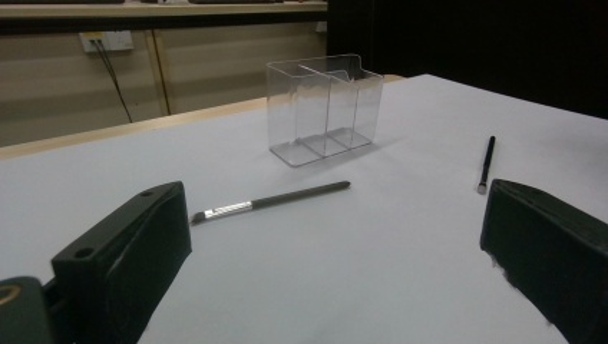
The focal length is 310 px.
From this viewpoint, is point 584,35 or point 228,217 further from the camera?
point 584,35

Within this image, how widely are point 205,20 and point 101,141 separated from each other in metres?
0.81

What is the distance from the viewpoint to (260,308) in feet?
0.64

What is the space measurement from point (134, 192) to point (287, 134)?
0.528 feet

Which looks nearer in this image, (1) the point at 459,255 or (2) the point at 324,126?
(1) the point at 459,255

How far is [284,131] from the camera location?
0.34 meters

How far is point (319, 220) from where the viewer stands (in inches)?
10.70

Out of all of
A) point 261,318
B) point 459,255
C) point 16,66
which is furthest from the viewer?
point 16,66

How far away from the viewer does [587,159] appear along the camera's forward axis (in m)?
0.38

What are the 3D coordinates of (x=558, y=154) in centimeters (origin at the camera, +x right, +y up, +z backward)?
(32.4, 2.3, -39.3)

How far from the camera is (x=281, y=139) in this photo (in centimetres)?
34.5

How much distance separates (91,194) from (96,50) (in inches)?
45.98

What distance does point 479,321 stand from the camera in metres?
0.19

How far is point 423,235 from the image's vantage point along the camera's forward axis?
10.18 inches

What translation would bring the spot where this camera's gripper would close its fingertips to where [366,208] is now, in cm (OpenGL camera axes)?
(4.7, -2.6, -17.4)

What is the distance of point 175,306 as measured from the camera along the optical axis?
0.641 feet

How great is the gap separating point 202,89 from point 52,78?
584mm

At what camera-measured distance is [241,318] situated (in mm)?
190

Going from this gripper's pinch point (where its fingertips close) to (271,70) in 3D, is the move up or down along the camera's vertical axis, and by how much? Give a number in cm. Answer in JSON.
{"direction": "up", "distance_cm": 11.1}

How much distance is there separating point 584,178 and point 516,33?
85.5 centimetres

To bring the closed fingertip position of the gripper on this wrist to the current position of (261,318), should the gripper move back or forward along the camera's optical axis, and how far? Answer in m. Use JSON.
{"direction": "forward", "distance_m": 0.076}

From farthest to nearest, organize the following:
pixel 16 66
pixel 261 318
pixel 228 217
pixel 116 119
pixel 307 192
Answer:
1. pixel 116 119
2. pixel 16 66
3. pixel 307 192
4. pixel 228 217
5. pixel 261 318

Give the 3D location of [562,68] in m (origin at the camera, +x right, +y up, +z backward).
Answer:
(0.754, 0.304, -0.901)

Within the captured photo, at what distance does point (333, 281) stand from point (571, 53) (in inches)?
42.16

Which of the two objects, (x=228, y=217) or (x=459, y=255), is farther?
(x=228, y=217)

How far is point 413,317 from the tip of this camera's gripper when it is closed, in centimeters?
13.0

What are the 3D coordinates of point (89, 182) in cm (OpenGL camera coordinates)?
(-21.4, -1.0, -30.7)
